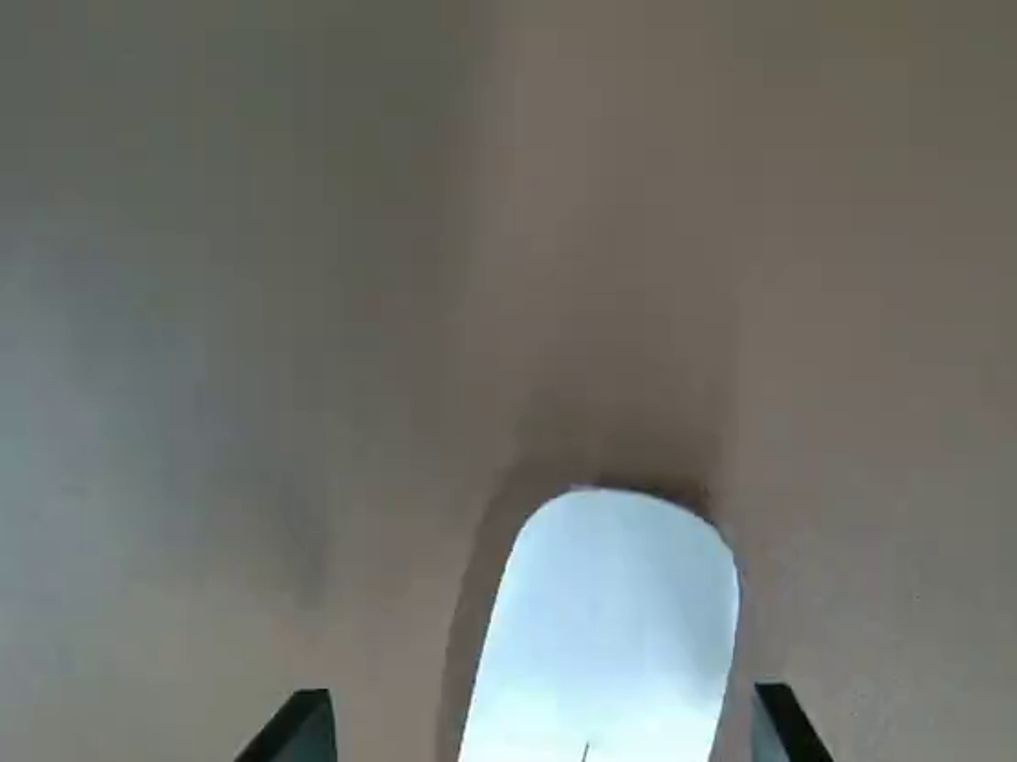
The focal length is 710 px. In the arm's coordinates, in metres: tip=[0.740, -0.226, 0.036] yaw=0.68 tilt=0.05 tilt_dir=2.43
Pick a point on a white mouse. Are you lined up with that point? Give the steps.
White mouse: at (592, 676)
Where the gripper would land: (551, 680)
Error right in the picture ≈ 0.009 m
Error up in the picture ≈ 0.002 m
Picture right, in the arm's axes = (cos(yaw), sin(yaw)) = (cos(0.68), sin(0.68)) = (0.778, 0.629)
Picture up, in the arm's axes = (-sin(yaw), cos(yaw)) = (-0.629, 0.778)
Move = error right * picture right + error up * picture up = 0.009 * (0.778, 0.629) + 0.002 * (-0.629, 0.778) = (0.006, 0.007) m
Goal = tip + move = (0.740, -0.226) + (0.006, 0.007) = (0.746, -0.219) m
Distance to move = sqrt(0.006^2 + 0.007^2) = 0.009 m
Lined up (within 0.02 m)? 0.009 < 0.02, so yes
